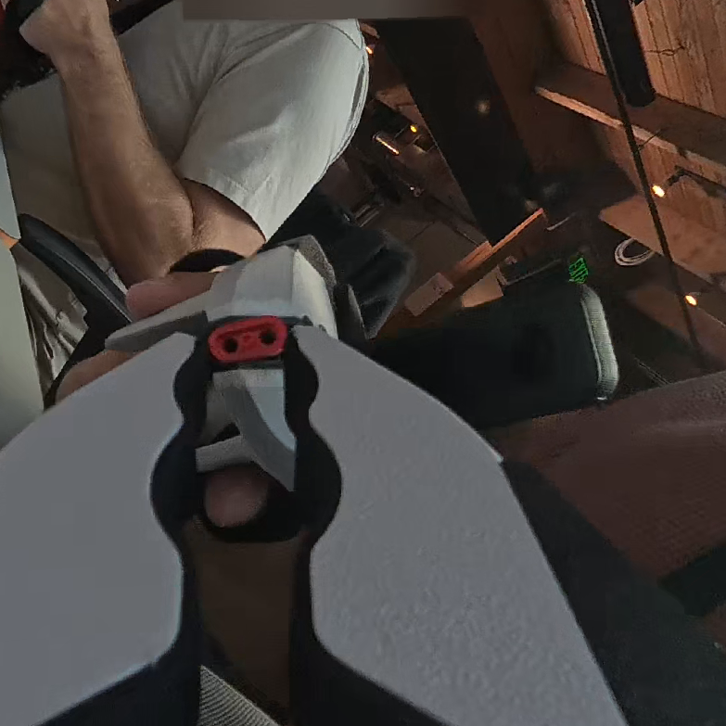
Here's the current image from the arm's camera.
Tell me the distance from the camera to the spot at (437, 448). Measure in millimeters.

98

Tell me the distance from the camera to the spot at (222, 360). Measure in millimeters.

136

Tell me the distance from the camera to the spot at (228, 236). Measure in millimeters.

743

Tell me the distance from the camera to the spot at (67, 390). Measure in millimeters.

241

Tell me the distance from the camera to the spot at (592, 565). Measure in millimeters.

84

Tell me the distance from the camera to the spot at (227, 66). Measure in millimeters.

768

